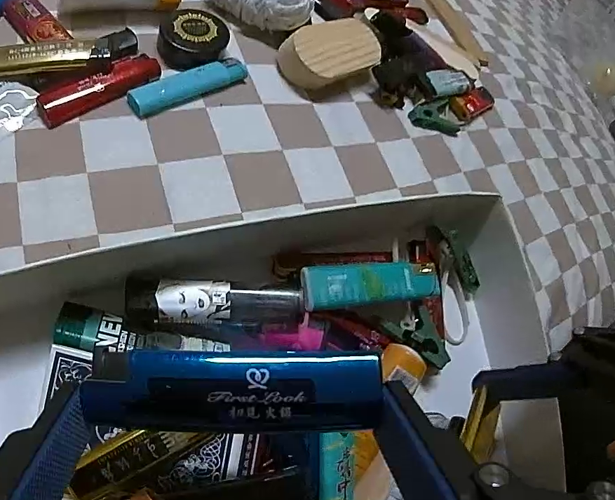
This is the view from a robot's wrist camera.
What distance is there between the teal lighter at (365, 281) and the light blue lighter at (186, 87), in inches? A rough figure will do.
around 6 in
How far off is the teal lighter at (365, 281) from whoever took this picture, in inches? A rough figure will do.
around 9 in
What's the z-distance of the round black tin at (193, 35) from the camera, in inches? A rough figure will do.
around 10 in
Farther one, the light blue lighter at (186, 87) or the wooden block at (329, 55)?
the wooden block
What's the camera's distance to the red lighter at (99, 91), in inches? A rough figure will do.
around 9 in
Order the point at (49, 487) and the point at (413, 235) by distance to the camera: which is closest?
the point at (49, 487)
depth from camera for the point at (221, 7)
Answer in inches. A rough figure will do.
around 12 in
